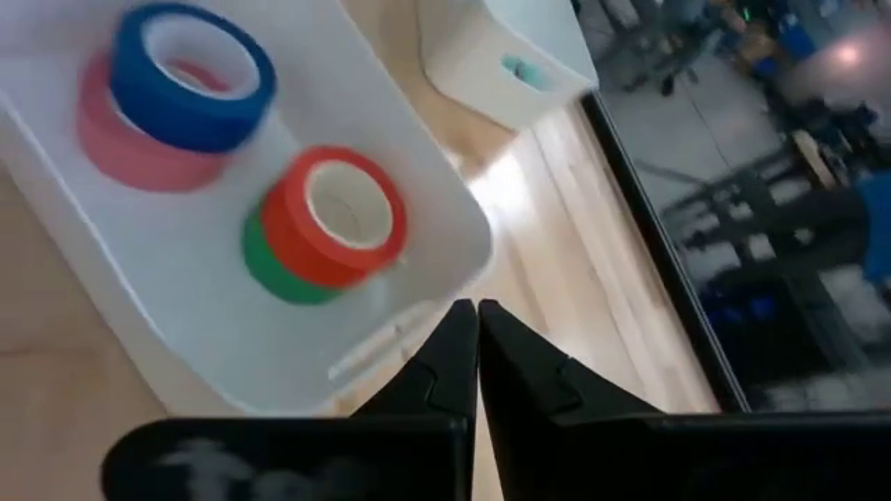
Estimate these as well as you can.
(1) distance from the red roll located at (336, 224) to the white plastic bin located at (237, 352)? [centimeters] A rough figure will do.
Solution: 7
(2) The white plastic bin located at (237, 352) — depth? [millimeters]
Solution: 193
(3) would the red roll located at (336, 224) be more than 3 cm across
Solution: yes
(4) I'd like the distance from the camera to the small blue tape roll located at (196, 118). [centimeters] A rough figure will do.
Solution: 18
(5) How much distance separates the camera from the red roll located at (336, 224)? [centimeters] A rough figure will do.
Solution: 20
